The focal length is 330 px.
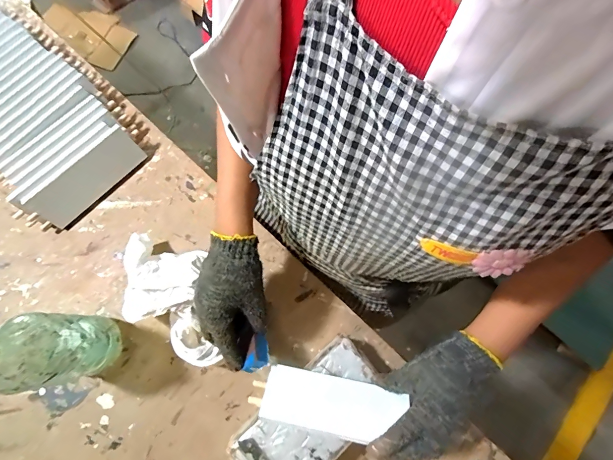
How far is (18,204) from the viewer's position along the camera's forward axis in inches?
19.38

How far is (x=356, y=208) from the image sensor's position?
26.7 centimetres

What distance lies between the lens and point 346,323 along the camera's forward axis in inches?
20.09

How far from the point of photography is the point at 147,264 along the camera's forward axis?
1.465 ft

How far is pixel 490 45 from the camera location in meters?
0.153

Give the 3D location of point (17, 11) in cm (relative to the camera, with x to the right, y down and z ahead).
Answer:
(-56.5, -42.8, 64.9)

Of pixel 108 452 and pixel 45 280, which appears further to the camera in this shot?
pixel 45 280

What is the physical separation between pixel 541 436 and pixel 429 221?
1475 millimetres

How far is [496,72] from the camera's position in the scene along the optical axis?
0.530 feet

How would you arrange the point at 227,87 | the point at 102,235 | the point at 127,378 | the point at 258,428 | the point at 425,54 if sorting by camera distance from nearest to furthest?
the point at 425,54 → the point at 227,87 → the point at 258,428 → the point at 127,378 → the point at 102,235

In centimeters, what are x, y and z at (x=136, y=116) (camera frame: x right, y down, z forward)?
(-30.0, -20.1, 58.7)

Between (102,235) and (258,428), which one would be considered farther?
(102,235)

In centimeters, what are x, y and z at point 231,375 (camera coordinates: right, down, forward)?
(-10.9, 21.1, 48.0)

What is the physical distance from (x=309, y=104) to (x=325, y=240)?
145mm

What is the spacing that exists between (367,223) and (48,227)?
527 millimetres

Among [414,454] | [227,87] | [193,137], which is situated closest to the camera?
[227,87]

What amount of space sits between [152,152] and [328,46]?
469 millimetres

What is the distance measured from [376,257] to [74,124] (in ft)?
1.697

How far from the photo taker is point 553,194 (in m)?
0.189

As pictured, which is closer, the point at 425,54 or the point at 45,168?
the point at 425,54

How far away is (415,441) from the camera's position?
0.346m

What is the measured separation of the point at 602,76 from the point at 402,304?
38.5 centimetres

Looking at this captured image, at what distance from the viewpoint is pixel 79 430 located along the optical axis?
454mm
